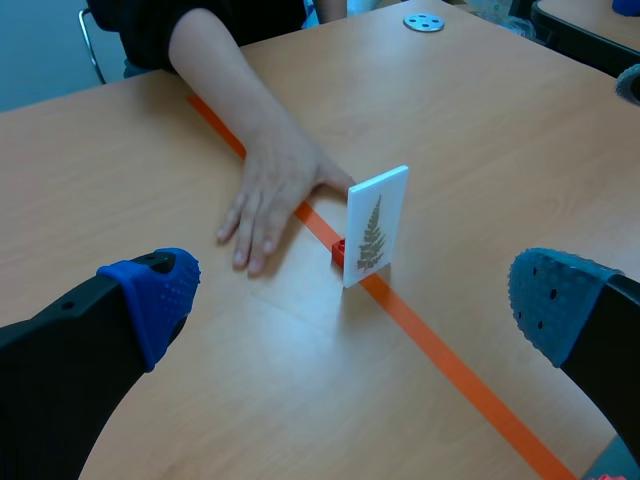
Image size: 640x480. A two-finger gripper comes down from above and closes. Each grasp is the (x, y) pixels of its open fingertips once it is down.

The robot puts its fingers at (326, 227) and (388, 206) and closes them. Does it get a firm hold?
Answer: No

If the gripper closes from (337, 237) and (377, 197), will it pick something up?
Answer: No

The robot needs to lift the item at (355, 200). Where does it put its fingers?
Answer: [[338, 235], [410, 187]]

